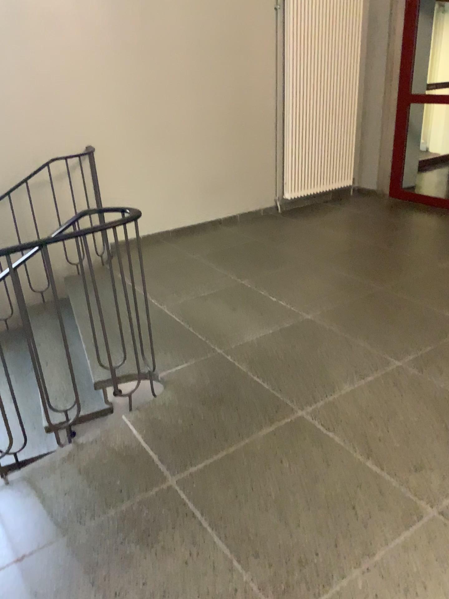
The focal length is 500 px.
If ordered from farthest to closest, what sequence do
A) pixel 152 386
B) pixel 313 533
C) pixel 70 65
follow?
pixel 70 65 > pixel 152 386 > pixel 313 533

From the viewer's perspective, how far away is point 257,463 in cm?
200

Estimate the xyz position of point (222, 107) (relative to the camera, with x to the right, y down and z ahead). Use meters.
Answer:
(-0.01, -1.76, 4.70)

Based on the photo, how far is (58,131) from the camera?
13.0 feet

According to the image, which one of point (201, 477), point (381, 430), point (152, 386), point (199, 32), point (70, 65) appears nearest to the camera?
point (201, 477)

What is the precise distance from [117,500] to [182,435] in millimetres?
417

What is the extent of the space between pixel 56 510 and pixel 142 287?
1.05 meters

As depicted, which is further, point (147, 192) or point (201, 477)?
point (147, 192)

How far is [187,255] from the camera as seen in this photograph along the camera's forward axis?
4293 mm

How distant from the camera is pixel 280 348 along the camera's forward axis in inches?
110

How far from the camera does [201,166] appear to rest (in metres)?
4.78

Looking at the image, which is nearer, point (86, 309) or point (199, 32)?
point (86, 309)

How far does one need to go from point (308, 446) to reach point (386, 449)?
1.03 feet

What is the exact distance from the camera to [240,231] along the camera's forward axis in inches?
189

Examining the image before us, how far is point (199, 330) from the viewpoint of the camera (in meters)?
3.05

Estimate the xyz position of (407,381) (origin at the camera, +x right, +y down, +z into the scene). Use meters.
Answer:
(0.91, 0.44, 2.46)

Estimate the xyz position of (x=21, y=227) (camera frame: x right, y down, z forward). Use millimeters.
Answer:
(-1576, -513, 3861)

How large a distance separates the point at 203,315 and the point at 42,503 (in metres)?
1.58

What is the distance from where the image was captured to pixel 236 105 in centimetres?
477

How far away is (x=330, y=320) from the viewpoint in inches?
121

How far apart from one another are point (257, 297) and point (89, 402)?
133cm

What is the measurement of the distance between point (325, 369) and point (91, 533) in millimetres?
1384

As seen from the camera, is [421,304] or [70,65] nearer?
[421,304]
